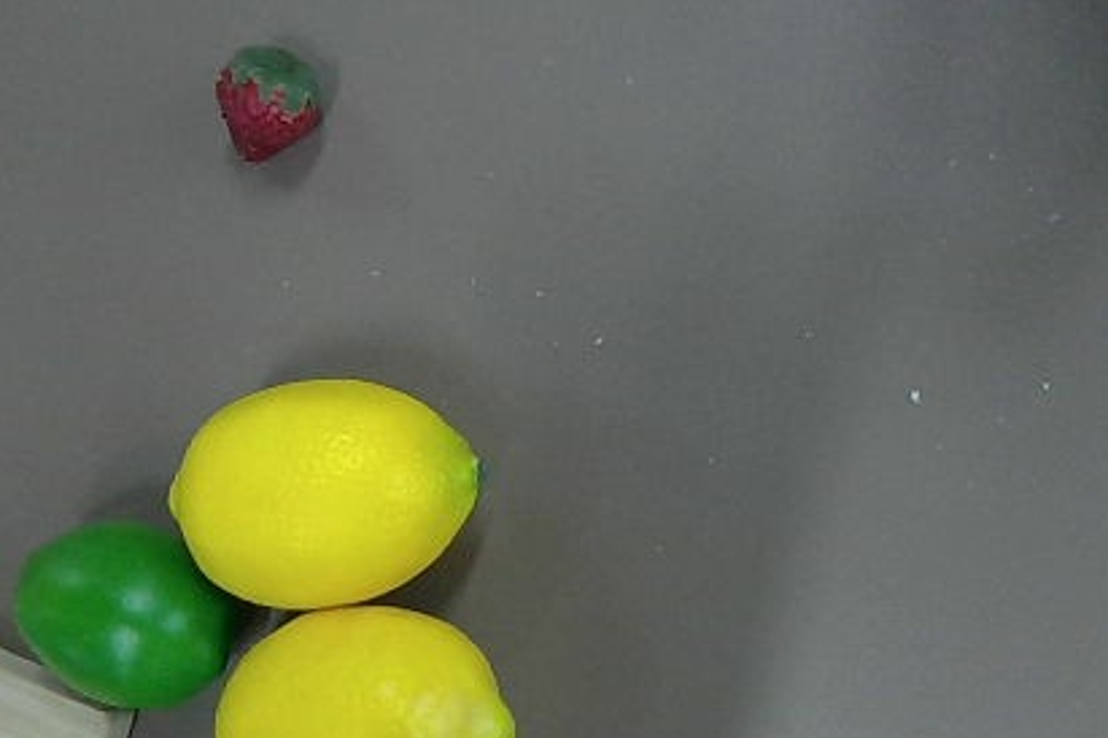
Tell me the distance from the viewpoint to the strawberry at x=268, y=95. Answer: The camera sees the strawberry at x=268, y=95 at a depth of 38.5 cm.
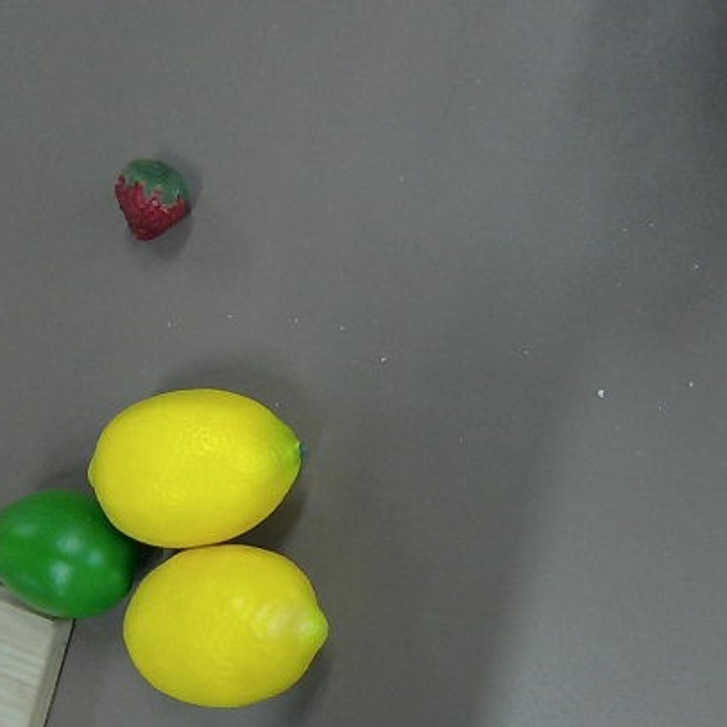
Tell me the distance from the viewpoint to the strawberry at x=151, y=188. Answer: The camera sees the strawberry at x=151, y=188 at a depth of 37.0 cm.
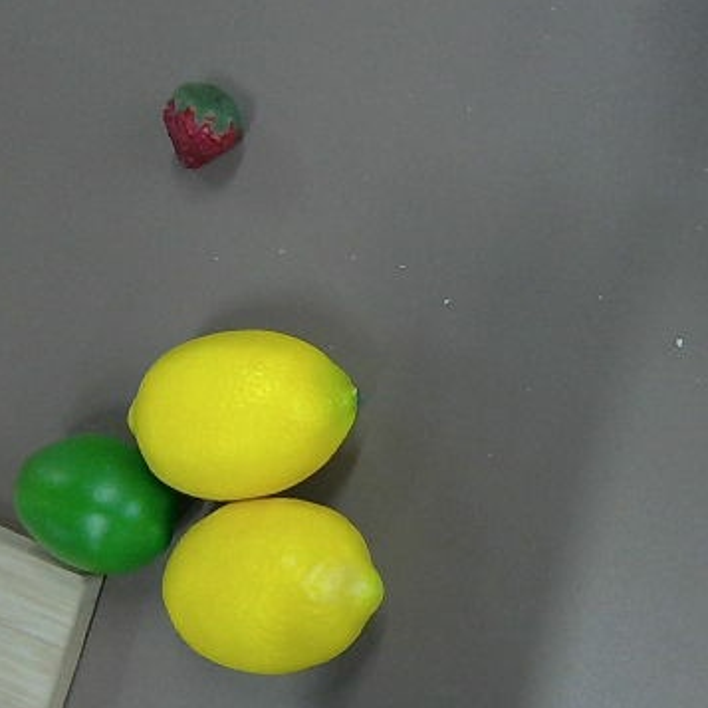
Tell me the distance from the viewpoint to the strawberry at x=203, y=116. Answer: The camera sees the strawberry at x=203, y=116 at a depth of 38.4 cm.
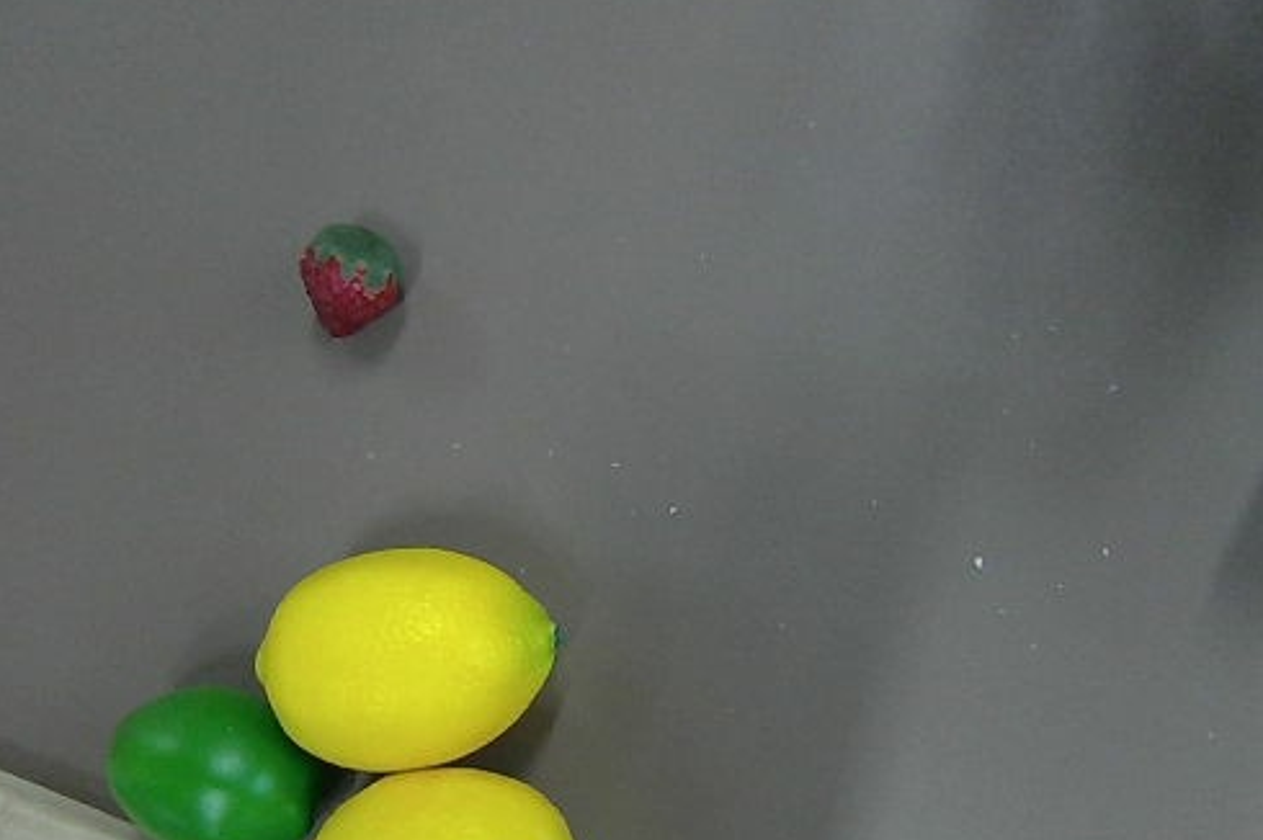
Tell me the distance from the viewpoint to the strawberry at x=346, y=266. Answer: The camera sees the strawberry at x=346, y=266 at a depth of 37.9 cm.
